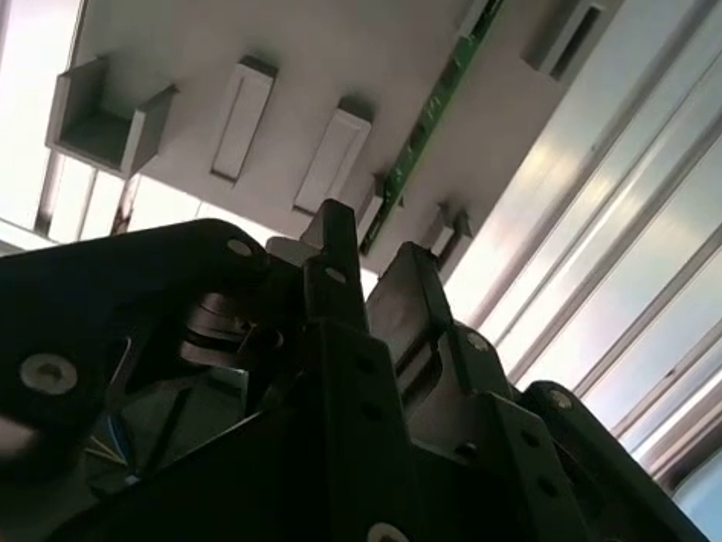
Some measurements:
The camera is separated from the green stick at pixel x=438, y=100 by 26.7 cm.
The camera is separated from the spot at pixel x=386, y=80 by 27.1 cm.
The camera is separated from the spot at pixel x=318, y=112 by 27.8 cm.
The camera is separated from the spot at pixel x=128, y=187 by 31.2 cm.
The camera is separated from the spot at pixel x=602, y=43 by 26.7 cm.
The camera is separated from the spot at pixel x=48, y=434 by 6.5 cm.
